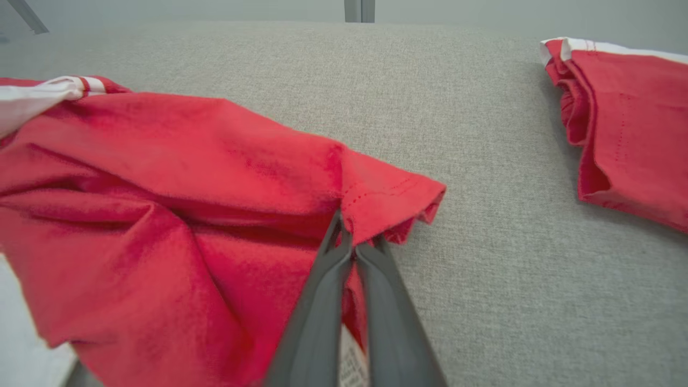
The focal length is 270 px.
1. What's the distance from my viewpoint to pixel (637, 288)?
About 117 millimetres.
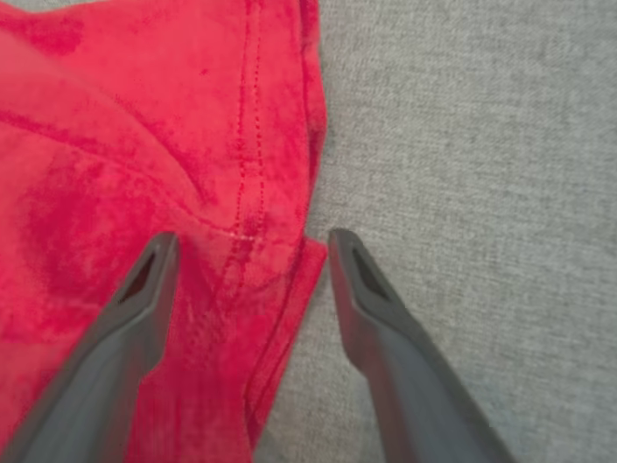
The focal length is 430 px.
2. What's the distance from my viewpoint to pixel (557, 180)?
About 114 millimetres.
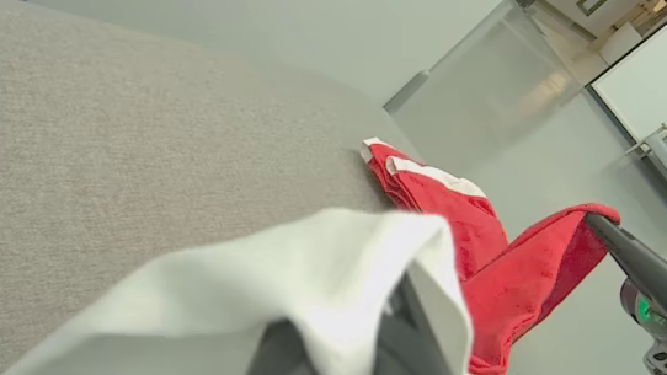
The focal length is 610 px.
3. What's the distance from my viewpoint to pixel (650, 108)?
About 3682 millimetres.
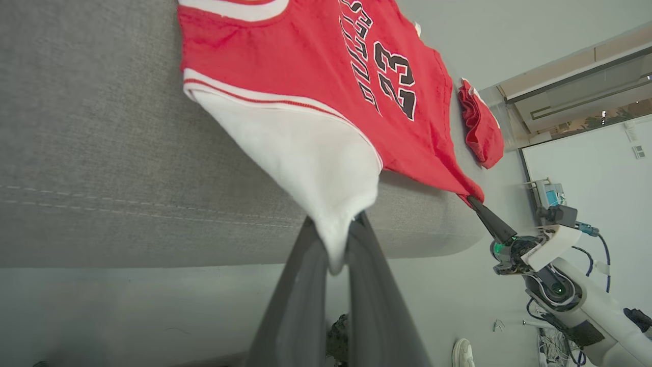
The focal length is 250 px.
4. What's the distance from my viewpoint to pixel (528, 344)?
About 1804 millimetres.
